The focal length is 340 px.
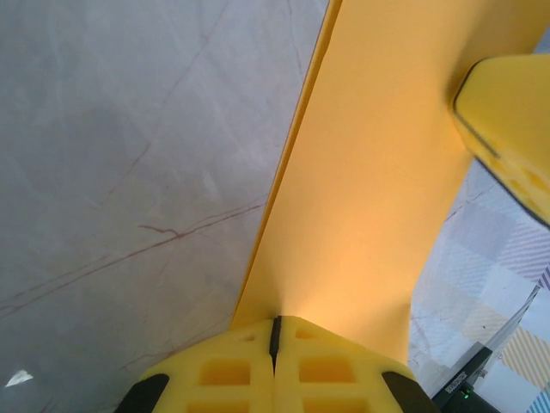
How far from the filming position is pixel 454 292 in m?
0.204

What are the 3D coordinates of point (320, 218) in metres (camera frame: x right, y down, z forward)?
(0.013, 0.003, 0.085)

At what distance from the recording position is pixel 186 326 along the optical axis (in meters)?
0.072

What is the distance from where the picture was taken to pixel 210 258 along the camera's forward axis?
0.222 feet

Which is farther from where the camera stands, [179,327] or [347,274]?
[347,274]

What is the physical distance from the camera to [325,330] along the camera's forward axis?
79 mm

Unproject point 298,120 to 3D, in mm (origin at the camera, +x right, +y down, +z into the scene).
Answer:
(6, -17, 66)

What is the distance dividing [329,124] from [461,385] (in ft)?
1.407

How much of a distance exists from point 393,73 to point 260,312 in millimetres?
66

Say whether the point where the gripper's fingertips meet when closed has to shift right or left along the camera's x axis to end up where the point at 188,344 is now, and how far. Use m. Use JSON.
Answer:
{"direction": "left", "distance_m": 0.019}

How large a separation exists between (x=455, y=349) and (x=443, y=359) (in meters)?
0.030

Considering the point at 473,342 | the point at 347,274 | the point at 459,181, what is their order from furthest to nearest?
the point at 473,342, the point at 459,181, the point at 347,274

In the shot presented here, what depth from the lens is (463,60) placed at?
0.311 ft

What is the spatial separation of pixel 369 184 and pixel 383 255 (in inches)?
1.43

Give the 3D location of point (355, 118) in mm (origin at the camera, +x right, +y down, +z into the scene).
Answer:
(19, -20, 77)

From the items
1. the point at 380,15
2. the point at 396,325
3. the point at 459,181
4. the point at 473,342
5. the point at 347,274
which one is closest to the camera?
the point at 380,15

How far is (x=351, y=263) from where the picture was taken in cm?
10.5

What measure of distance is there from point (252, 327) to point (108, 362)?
0.032 m

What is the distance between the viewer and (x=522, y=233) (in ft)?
0.843

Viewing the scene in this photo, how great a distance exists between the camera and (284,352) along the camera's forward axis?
0.069 m

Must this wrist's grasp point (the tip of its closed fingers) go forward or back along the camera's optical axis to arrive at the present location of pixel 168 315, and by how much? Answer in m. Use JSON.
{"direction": "back", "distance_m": 0.025}

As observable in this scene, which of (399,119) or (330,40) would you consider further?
(399,119)

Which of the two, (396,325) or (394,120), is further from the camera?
(396,325)

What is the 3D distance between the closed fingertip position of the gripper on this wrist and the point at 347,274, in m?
0.031

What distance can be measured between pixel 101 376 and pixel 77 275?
0.081 feet

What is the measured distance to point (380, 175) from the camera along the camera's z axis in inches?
3.68

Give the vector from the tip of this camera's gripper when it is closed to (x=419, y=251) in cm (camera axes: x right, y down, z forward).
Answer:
(6.0, -1.7, 4.4)
